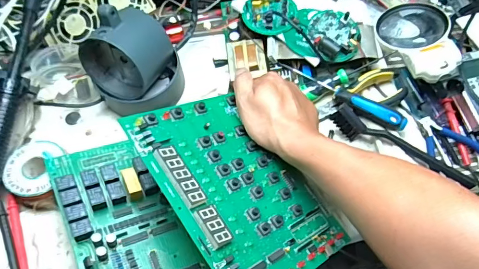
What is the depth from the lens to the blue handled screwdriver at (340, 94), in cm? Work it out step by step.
Edges: (279, 64), (404, 126)
Actual size across the view ≈ 17.1 cm
Size in the image = √((404 - 279)² + (126 - 64)²) = 140 px
Focal length ≈ 380 px
Depth = focal length × actual size / size in the image = 380 × 17.1 / 140 = 46.4 cm
